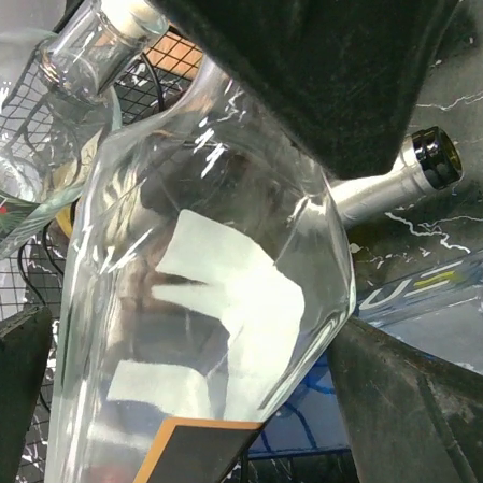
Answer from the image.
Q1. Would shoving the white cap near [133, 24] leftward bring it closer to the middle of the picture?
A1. No.

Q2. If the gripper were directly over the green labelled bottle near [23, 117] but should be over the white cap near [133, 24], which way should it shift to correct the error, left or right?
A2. Right.

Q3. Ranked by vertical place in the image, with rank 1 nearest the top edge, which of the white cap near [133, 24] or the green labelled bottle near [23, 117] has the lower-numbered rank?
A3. The white cap.

